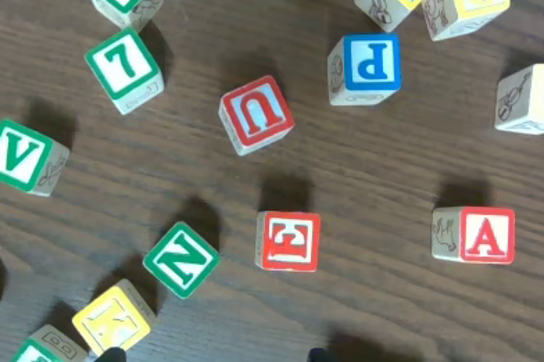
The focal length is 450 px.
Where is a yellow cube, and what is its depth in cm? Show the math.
Position in the image: (114, 323)
Edges: (97, 297), (133, 345)
Span in the image = sqrt((133 - 97)**2 + (345 - 297)**2) = 60 px
Real span ~ 3.0 cm
Distance from the camera = focal length * real span / span in the image = 450 * 3.0 / 60 = 22.5 cm
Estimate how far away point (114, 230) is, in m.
0.26
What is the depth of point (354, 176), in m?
0.27
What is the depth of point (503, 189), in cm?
26.8
